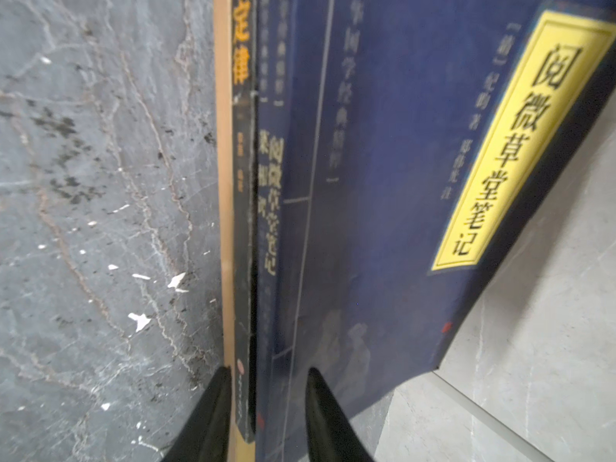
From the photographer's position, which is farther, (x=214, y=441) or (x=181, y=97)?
(x=181, y=97)

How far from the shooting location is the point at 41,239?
0.081m

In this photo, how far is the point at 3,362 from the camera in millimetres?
83

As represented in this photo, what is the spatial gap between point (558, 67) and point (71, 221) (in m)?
0.182

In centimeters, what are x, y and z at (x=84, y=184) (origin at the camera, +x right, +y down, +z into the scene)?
(-8.4, -1.6, 8.5)

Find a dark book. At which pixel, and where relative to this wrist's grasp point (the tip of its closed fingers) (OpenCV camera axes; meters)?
(245,240), offset (-0.006, -0.048, -0.005)

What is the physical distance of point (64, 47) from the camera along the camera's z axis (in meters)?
0.072

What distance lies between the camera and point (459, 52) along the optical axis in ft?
0.275

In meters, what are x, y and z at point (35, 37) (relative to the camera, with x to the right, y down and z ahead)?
(-0.083, -0.055, 0.067)

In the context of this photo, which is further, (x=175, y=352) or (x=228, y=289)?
(x=175, y=352)

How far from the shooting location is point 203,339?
14.6cm

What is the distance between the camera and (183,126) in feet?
0.342

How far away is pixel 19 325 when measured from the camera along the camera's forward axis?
83 mm

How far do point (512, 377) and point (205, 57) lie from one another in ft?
1.485

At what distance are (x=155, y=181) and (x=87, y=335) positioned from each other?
0.072 meters

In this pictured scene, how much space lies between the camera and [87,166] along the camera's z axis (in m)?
0.085

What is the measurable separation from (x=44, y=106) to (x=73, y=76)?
13 millimetres

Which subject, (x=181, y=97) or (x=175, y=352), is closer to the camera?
(x=181, y=97)
